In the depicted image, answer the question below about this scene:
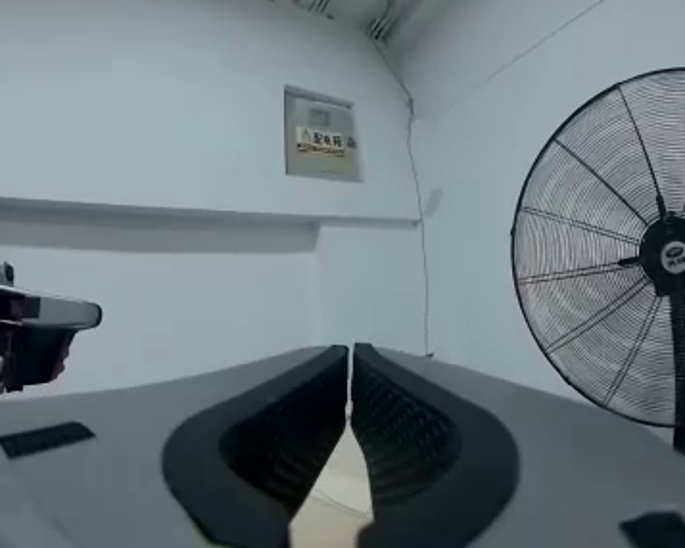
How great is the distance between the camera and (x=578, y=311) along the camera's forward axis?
24.01 inches

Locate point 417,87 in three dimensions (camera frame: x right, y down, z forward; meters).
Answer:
(0.536, -1.320, 1.742)

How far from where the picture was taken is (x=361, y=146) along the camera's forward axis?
160.0 centimetres

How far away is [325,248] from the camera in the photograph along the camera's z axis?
1473mm

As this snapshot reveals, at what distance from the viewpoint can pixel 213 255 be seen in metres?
1.297

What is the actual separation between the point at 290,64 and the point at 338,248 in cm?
114.1

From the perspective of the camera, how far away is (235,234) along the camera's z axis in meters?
1.353

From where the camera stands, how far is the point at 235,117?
1236 mm

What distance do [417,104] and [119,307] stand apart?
2.108 metres

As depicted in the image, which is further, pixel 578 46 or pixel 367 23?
pixel 367 23

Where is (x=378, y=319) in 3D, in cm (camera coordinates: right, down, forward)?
(19.3, 24.4, 157.2)

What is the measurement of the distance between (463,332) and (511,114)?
1266mm

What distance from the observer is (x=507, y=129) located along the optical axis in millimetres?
1248

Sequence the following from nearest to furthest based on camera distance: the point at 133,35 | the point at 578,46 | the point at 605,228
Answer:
the point at 605,228 < the point at 578,46 < the point at 133,35

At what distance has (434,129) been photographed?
1676 mm

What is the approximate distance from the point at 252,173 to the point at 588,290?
1.329 m

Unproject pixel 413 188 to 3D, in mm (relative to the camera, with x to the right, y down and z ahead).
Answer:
(455, -536, 1755)

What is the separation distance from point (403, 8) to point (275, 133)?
1.520 meters

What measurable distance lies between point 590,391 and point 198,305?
1.407m

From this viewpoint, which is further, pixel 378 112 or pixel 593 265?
pixel 378 112

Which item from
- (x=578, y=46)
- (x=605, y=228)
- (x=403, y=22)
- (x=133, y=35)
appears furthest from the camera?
(x=403, y=22)

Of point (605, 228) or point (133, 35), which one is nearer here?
point (605, 228)

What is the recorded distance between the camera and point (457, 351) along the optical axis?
1.717 m
